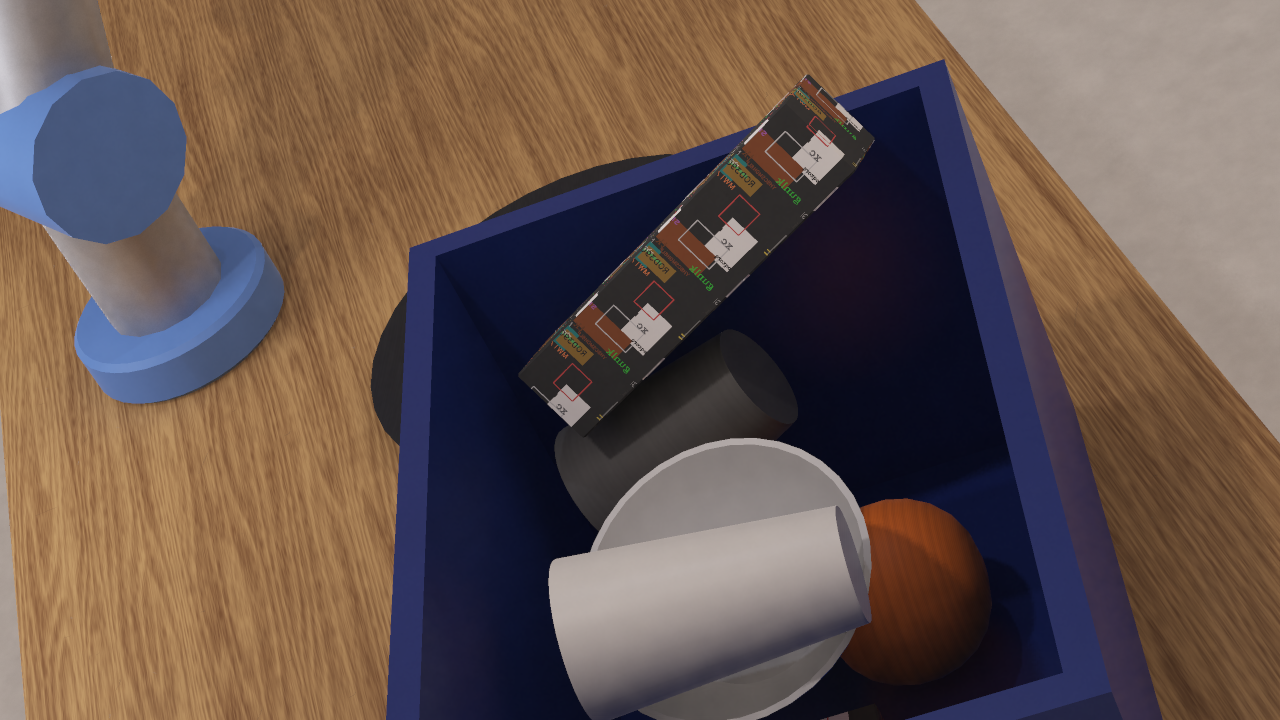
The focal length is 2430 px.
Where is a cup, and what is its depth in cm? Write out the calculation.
Location: (702, 606)
Endpoints: (559, 645), (861, 569)
Size in the image = √((861 - 559)² + (645 - 569)²) = 311 px
True size ≈ 12.0 cm
Depth = focal length × true size / size in the image = 2430 × 12.0 / 311 = 93.8 cm
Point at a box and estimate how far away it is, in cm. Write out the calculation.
Location: (698, 255)
Endpoints: (551, 407), (843, 109)
Size in the image = √((843 - 551)² + (407 - 109)²) = 417 px
True size ≈ 18.5 cm
Depth = focal length × true size / size in the image = 2430 × 18.5 / 417 = 107.8 cm
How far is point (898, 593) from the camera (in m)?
1.052
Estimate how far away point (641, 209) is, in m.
1.100
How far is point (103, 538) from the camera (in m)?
1.434
